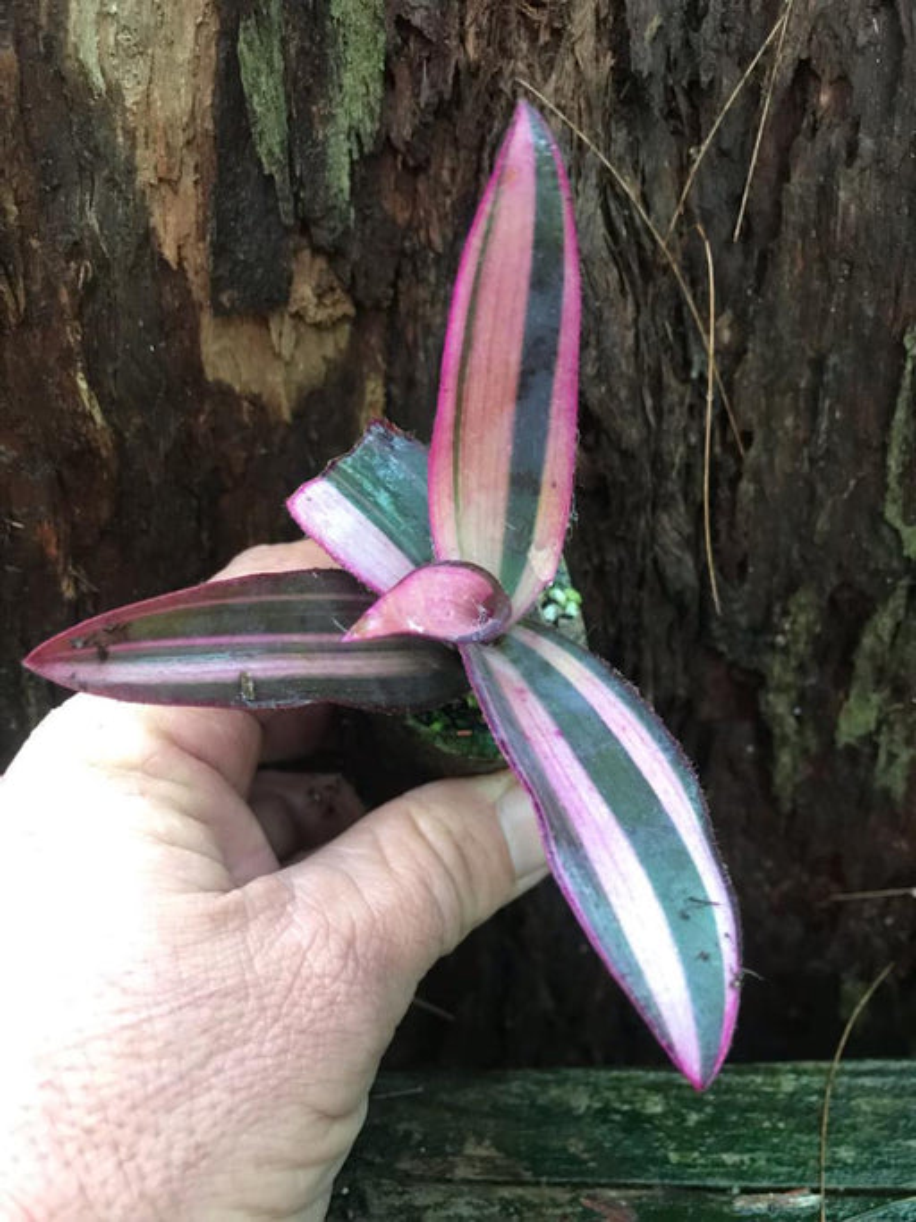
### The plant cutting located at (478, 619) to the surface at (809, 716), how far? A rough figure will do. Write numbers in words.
one hundred twenty-five millimetres

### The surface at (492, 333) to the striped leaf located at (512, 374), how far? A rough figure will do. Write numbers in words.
eight millimetres

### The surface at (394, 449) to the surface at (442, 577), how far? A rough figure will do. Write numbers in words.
forty-seven millimetres

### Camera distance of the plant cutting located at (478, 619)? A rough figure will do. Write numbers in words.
three hundred five millimetres

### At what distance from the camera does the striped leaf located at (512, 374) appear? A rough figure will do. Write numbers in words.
three hundred ten millimetres

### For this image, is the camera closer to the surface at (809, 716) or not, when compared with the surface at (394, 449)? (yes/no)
no

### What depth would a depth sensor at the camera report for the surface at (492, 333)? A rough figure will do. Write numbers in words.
three hundred seven millimetres

